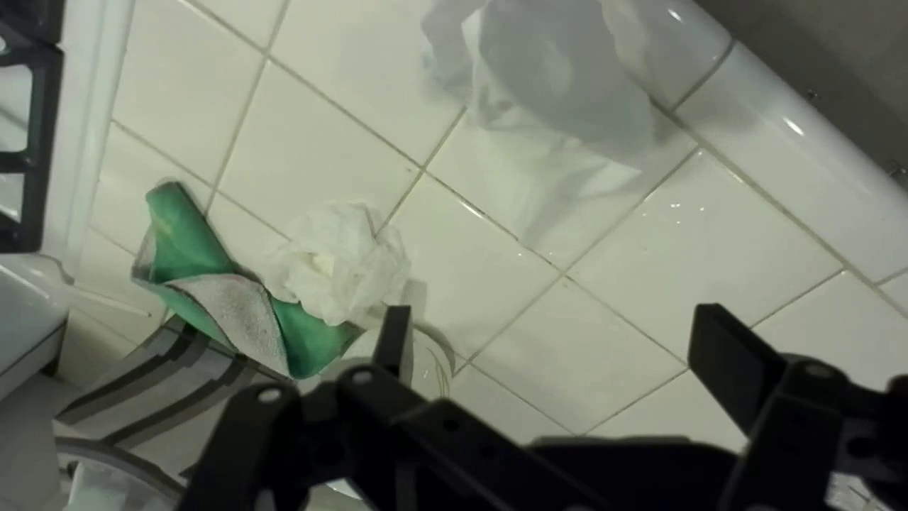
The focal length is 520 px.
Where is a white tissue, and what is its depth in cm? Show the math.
Location: (338, 270)
Endpoints: (290, 237), (401, 294)
Size in the image = sqrt((401 - 290)^2 + (294 - 237)^2) = 125 px
Actual size: about 8.9 cm
Depth = focal length * actual size / size in the image = 520 * 8.9 / 125 = 37.0 cm
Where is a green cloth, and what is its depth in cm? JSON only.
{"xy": [190, 254], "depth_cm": 39.4}
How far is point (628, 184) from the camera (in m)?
0.297
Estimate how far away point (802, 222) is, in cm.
28.5
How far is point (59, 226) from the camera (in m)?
0.446
